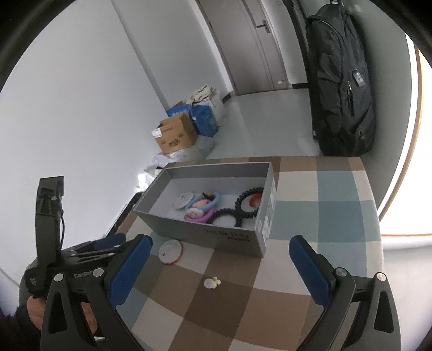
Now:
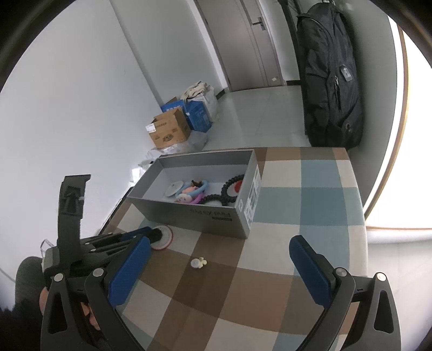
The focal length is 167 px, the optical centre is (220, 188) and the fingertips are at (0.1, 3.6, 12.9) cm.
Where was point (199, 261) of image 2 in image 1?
[213, 281]
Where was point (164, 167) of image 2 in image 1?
[172, 178]
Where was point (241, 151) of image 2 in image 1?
[256, 164]
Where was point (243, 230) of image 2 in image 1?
[260, 249]
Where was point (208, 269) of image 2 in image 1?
[221, 289]
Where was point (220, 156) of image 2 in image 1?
[234, 168]
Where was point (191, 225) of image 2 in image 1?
[203, 242]
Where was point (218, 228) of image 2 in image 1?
[233, 247]
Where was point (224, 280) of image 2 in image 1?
[239, 300]
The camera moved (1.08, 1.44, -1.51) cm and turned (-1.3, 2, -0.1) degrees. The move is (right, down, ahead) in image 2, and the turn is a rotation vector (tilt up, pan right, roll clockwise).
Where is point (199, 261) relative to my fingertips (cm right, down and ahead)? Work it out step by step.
Same point in image 1: (213, 281)
Lens distortion: too large to triangulate
Estimated depth ≈ 18.3 cm
Right of the camera ≈ -2.4 cm
Down from the camera ≈ 8.7 cm
From the fingertips = (right, down, depth) - fingertips = (-2.4, 8.7, 18.3) - (0.1, 3.6, 12.9) = (-2.5, 5.1, 5.4) cm
If I closed now, would that point be between the fingertips? no
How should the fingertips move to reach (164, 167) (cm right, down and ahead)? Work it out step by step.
Same point in image 1: (172, 178)
Lens distortion: small
Without the rotation = (172, 178) rotated by (1.3, -2, 0.1) degrees = (166, 174)
Shift in y = 174 - 167 = 7 px, too small to triangulate
Estimated depth ≈ 30.4 cm
Right of the camera ≈ -10.8 cm
Down from the camera ≈ -3.9 cm
From the fingertips = (right, down, depth) - fingertips = (-10.8, -3.9, 30.4) - (0.1, 3.6, 12.9) = (-10.9, -7.5, 17.5) cm
If I closed now, would that point be between the fingertips? no
